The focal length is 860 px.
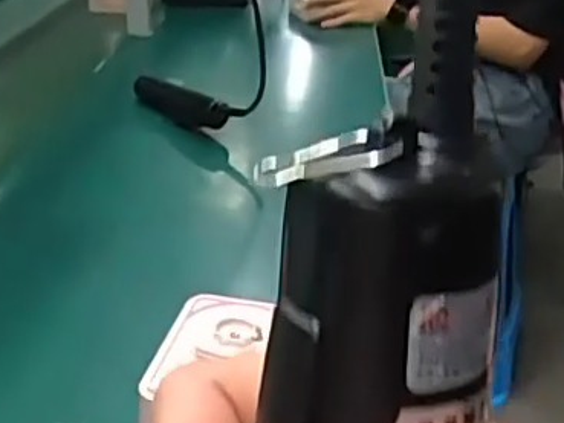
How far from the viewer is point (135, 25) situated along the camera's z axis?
1769mm

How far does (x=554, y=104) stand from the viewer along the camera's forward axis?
63.64 inches

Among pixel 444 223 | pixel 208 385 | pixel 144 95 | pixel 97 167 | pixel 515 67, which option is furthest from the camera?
pixel 515 67

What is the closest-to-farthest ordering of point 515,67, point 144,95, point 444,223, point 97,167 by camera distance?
point 444,223
point 97,167
point 144,95
point 515,67

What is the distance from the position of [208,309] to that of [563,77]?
116.5cm

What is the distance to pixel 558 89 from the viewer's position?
5.231 feet

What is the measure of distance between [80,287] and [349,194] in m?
0.742

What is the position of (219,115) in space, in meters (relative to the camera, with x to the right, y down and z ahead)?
(-0.075, -0.116, 1.027)

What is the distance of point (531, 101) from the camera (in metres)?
1.584

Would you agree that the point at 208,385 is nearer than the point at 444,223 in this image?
No

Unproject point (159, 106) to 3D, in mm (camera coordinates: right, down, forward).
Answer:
(-164, -141, 1140)

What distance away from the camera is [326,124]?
1805 mm

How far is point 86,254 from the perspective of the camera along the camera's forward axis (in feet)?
2.906

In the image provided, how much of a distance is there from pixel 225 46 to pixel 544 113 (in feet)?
1.963

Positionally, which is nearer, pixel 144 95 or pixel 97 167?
pixel 97 167

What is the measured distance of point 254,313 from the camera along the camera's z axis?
620 mm

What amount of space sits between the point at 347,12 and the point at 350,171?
1.470 meters

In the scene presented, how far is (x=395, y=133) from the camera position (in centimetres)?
14.8

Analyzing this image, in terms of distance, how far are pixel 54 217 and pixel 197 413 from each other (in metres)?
0.784

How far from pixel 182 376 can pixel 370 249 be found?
60mm

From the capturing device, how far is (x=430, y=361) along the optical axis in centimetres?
14.6

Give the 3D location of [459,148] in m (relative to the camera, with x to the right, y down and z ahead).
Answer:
(0.030, -0.011, 0.151)

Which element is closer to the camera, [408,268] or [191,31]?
[408,268]
